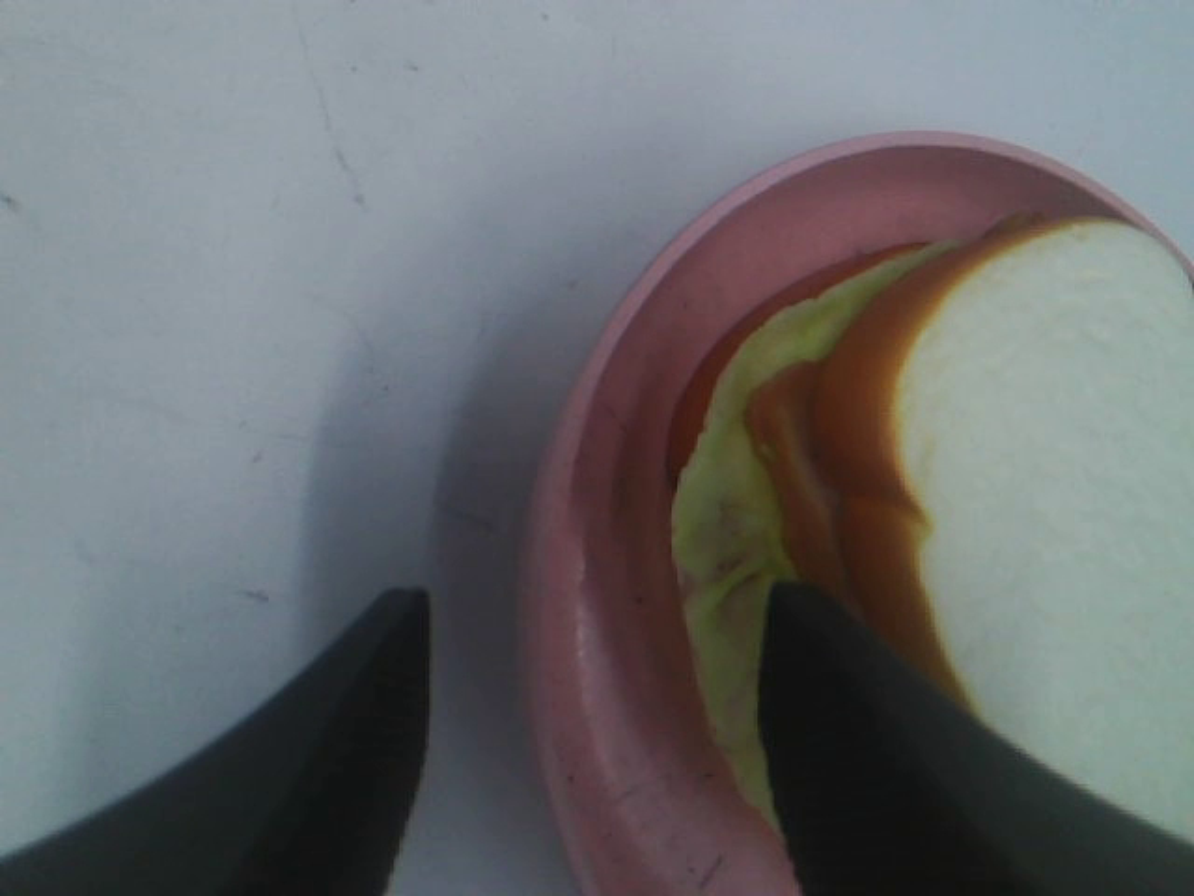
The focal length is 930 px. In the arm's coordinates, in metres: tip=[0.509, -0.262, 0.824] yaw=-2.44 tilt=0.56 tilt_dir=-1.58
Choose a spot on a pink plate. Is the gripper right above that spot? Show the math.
Pink plate: at (653, 816)
Spot straight below the gripper: (450, 584)
Gap right in the image ≈ 0.041 m
Gap up in the image ≈ -0.048 m
Image right, in the arm's axes = (cos(yaw), sin(yaw)) = (cos(-2.44), sin(-2.44)) = (-0.764, -0.645)
Image up, in the arm's axes = (-sin(yaw), cos(yaw)) = (0.645, -0.764)
Move = gap right * image right + gap up * image up = 0.041 * (-0.764, -0.645) + (-0.048) * (0.645, -0.764) = (-0.062, 0.010) m
Goal = tip + move = (0.509, -0.262) + (-0.062, 0.010) = (0.447, -0.252) m
Distance to move = sqrt((-0.062)^2 + 0.010^2) = 0.063 m
Lined up (within 0.02 m)? 0.063 >= 0.02, so no
